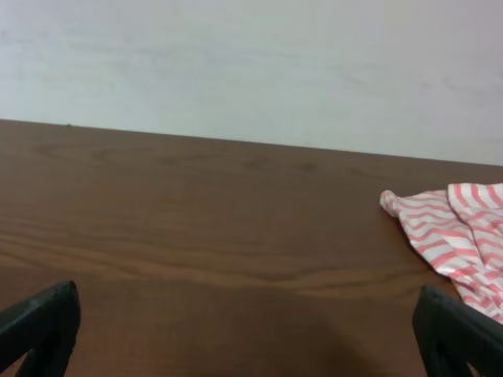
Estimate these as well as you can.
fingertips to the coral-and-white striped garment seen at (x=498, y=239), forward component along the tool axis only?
Approx. 10.3 in.
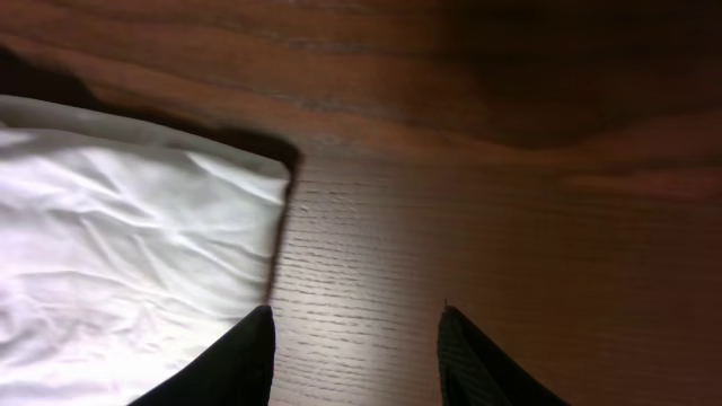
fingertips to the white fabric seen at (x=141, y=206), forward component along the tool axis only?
Approx. 4.0 in.
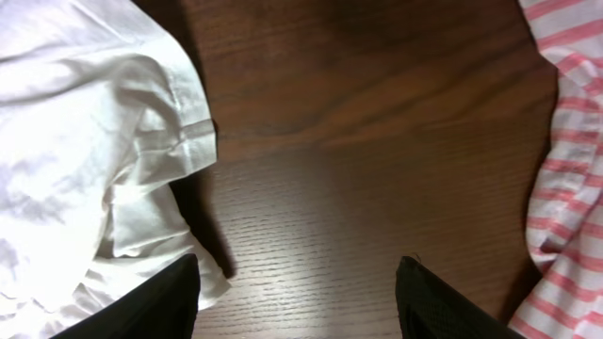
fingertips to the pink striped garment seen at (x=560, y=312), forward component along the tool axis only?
Approx. 3.1 in.
